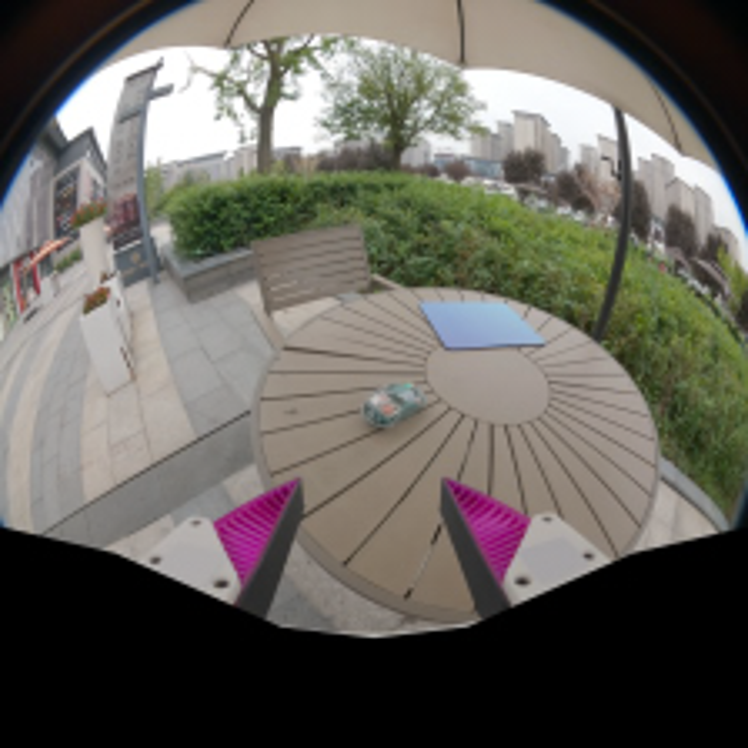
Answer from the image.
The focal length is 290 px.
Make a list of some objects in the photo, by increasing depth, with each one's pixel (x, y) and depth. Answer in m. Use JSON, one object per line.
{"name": "green toy car", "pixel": [389, 405], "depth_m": 0.405}
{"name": "blue rectangular board", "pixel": [475, 325], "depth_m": 0.641}
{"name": "brown slatted chair", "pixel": [328, 262], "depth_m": 1.119}
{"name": "green tree", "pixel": [519, 165], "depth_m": 4.110}

